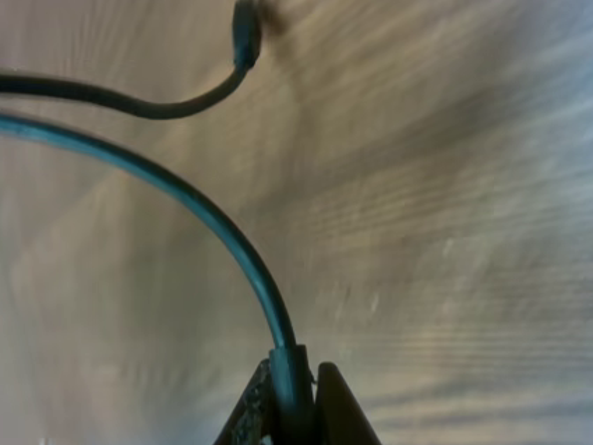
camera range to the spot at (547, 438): 14.1 cm.
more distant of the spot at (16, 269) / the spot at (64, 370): The spot at (16, 269).
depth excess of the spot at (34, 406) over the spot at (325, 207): 57.1 cm.
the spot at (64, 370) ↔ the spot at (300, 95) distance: 56.4 cm.
